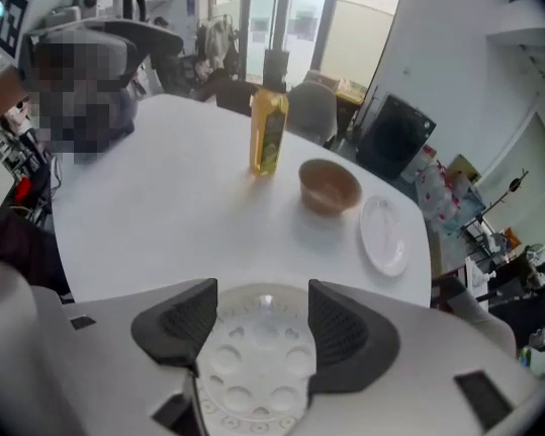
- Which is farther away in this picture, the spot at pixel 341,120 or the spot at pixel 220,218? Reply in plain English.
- Between the spot at pixel 341,120 and the spot at pixel 220,218, the one lying at greater depth is the spot at pixel 341,120.
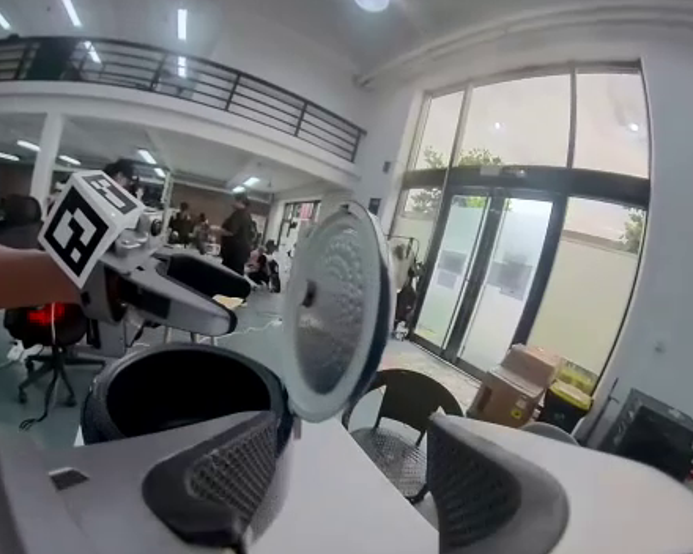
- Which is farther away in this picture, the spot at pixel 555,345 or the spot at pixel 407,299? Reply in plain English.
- Between the spot at pixel 555,345 and the spot at pixel 407,299, the one lying at greater depth is the spot at pixel 407,299.
